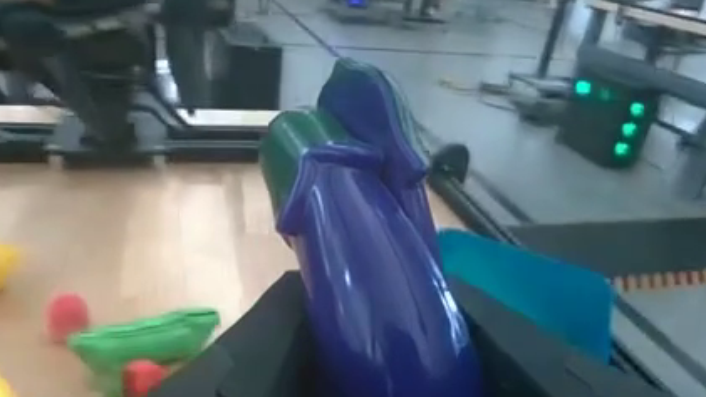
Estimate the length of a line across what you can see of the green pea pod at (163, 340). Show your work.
Physical span ≈ 8.1 cm
Opposite edges: (81, 358), (212, 330)
Span in pixels = √((212 - 81)² + (358 - 330)²) = 134 px
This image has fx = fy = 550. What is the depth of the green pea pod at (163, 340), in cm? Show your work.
Distance from the camera = focal length · physical span / span in pixels = 550 · 8.1 / 134 = 33.2 cm
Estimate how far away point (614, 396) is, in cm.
6.2
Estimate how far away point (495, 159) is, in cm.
319.5
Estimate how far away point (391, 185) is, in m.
0.10
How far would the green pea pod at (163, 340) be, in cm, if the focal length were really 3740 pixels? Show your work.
Distance from the camera = focal length · physical span / span in pixels = 3740 · 8.1 / 134 = 226.1 cm
